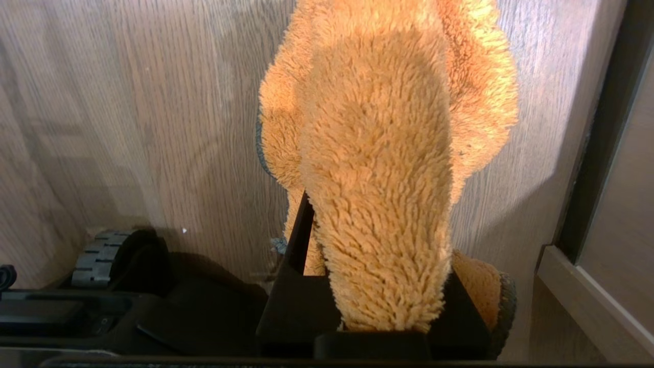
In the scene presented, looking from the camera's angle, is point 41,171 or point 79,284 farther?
point 41,171

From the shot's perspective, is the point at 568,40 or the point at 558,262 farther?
the point at 558,262

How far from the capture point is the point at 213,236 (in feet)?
1.776

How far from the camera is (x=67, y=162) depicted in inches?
19.64

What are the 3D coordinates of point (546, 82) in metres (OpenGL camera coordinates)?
(0.272, 0.132, -0.409)

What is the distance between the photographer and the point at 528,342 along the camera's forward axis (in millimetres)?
609

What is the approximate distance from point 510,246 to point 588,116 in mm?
215

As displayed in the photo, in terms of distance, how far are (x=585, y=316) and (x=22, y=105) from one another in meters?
0.839

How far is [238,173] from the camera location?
48.9 cm

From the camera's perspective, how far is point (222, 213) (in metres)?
0.522

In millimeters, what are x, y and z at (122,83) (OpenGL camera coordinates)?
(-280, 141, -441)

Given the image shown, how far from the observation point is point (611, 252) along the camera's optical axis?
1.355ft

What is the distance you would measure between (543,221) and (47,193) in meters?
0.783

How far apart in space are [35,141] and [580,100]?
0.766 meters

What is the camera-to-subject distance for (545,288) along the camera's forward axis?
55.3 cm

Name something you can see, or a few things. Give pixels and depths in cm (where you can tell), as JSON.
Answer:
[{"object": "fluffy orange cloth", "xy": [378, 154]}, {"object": "pale sill", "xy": [587, 296], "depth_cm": 43.9}]

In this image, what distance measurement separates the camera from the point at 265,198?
0.505 metres
